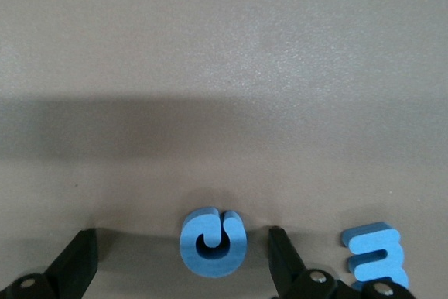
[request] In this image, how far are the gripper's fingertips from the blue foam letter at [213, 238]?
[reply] 0.032 metres.
